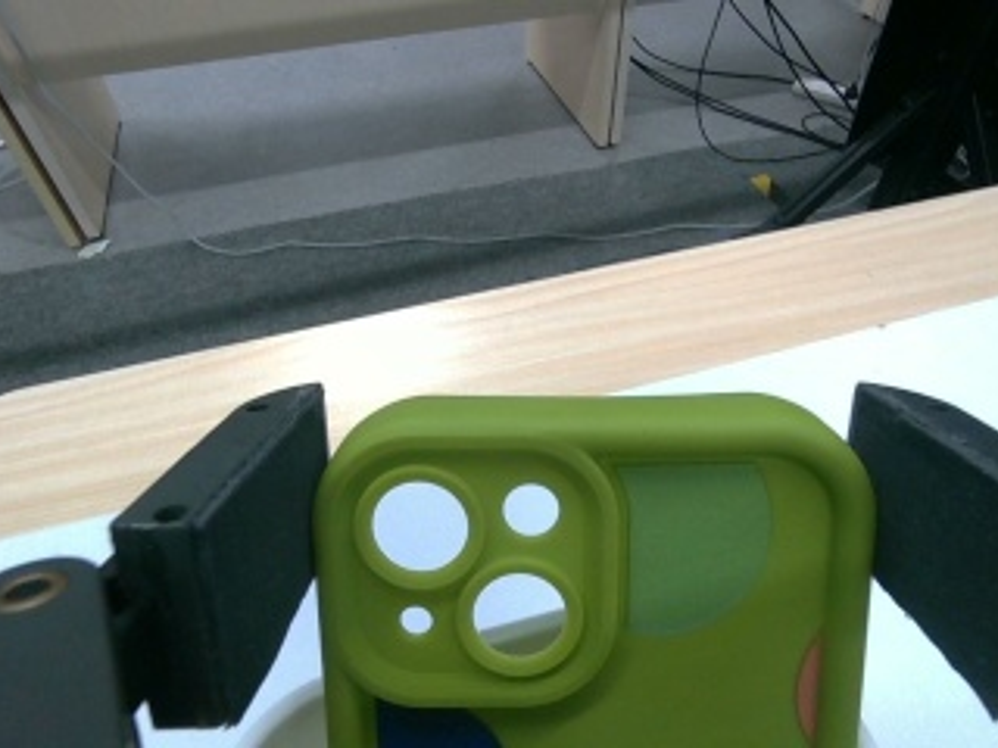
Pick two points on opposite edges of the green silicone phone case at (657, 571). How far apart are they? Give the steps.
Actual size ≈ 7.2 cm
Edges: (319, 571), (868, 571)
Apparent size = 868 - 319 = 549 px
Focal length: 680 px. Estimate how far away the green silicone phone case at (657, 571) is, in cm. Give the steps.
Depth = focal length · actual size / apparent size = 680 · 7.2 / 549 = 8.9 cm
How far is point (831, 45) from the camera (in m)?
2.013
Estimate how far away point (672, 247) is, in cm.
139.8
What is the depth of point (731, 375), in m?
0.280
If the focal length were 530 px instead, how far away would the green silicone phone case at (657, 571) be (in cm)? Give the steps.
Depth = focal length · actual size / apparent size = 530 · 7.2 / 549 = 7.0 cm
